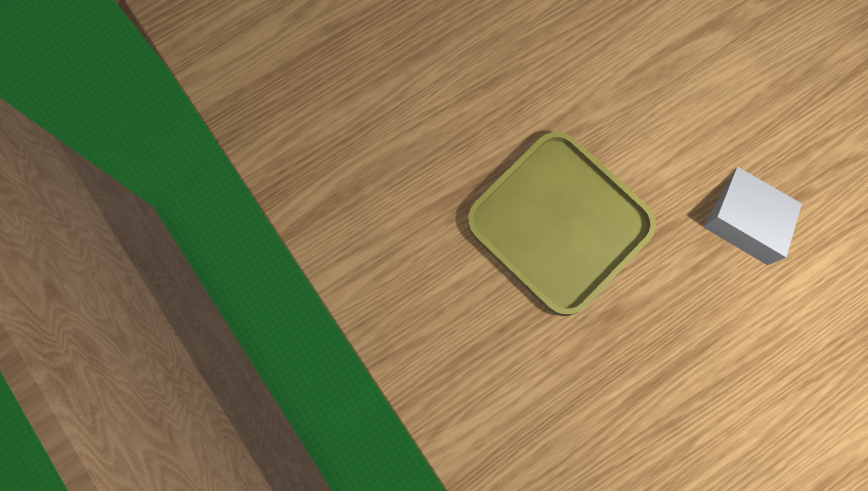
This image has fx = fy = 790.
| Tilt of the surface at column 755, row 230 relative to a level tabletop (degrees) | 30 deg |
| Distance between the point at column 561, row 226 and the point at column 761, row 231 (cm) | 22.9cm |
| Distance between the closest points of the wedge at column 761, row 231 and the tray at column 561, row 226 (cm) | 6.2cm |
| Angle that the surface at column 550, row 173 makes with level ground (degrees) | 0 deg |
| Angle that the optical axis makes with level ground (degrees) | 79 deg |
